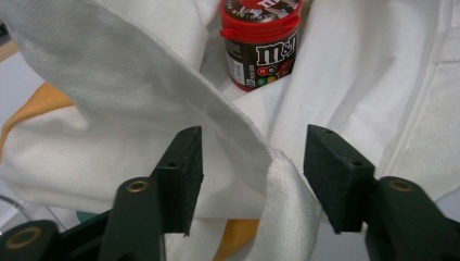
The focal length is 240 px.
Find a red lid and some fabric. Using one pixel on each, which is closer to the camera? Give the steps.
Red lid: pixel (256, 19), depth ≈ 16.9 cm
Fabric: pixel (129, 56), depth ≈ 8.7 cm
Depths: 8.7 < 16.9
Closer: fabric
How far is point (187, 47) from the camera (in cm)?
18.6
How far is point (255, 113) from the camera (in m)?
0.18
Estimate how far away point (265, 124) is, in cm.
17.8
